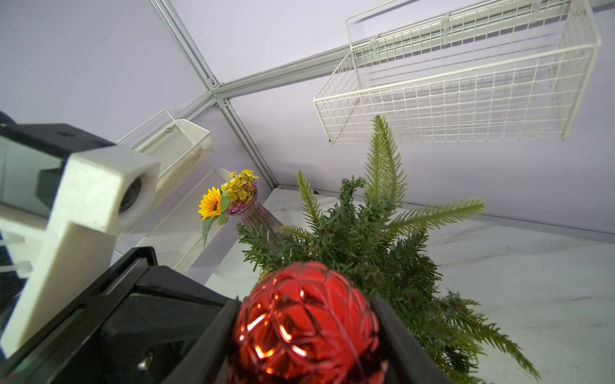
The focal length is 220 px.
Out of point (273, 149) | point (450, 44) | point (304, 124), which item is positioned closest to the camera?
point (450, 44)

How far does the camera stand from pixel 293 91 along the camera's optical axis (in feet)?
1.82

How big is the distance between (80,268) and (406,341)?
0.14 metres

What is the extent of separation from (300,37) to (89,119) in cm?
49.7

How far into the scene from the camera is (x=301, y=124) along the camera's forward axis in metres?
0.62

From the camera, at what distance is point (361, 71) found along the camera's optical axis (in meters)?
0.42

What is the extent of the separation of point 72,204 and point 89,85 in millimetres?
588

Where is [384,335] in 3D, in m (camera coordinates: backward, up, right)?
(-0.067, -0.043, 0.025)

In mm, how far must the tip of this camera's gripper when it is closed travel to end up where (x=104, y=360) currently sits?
101

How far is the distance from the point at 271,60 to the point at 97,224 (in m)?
0.52

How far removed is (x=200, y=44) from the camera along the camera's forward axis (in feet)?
1.98

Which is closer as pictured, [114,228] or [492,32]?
[114,228]

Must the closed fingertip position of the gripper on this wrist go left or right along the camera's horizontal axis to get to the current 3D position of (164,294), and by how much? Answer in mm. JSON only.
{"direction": "left", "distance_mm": 80}

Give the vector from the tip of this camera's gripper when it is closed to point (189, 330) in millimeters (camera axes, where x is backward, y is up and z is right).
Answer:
(-18, -19, -61)

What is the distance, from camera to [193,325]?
0.11m

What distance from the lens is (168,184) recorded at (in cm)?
49.3

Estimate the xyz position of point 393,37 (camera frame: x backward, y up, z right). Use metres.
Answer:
(-0.348, 0.228, 0.145)

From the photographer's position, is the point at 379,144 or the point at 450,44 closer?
the point at 379,144

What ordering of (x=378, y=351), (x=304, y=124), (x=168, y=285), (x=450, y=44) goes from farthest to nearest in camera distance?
1. (x=304, y=124)
2. (x=450, y=44)
3. (x=168, y=285)
4. (x=378, y=351)

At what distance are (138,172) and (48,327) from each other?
7.3 cm

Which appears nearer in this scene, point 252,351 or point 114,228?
point 252,351

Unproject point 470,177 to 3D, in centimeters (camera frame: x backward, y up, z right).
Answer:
(-47.3, 2.3, 36.6)

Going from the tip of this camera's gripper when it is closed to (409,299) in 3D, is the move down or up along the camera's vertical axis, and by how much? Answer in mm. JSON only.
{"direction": "down", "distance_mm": 24}

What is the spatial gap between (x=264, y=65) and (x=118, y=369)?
0.57 meters

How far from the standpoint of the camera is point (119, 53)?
51.2 cm

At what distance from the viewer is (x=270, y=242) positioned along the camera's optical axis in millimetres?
181

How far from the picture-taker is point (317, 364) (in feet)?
0.21
